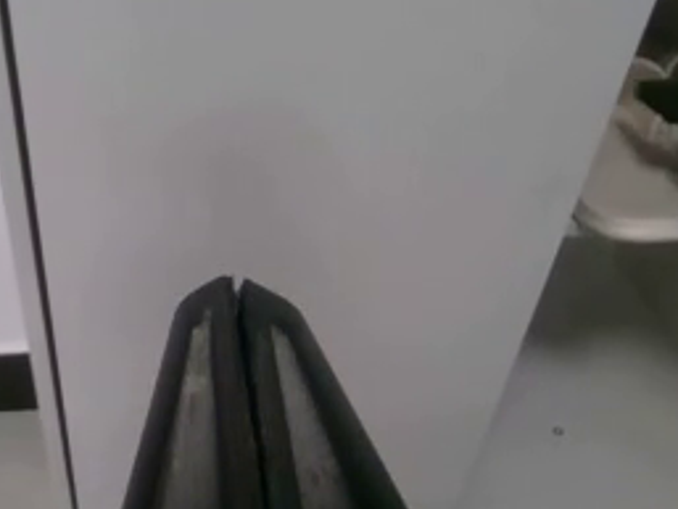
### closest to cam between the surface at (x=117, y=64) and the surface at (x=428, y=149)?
surface at (x=117, y=64)

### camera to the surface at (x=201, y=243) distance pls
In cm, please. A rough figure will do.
32

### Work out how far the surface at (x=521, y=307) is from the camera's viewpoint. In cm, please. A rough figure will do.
38

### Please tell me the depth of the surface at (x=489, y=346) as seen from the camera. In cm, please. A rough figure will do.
39

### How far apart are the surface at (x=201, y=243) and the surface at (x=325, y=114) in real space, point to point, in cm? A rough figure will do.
6

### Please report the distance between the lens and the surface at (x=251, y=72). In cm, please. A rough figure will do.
28

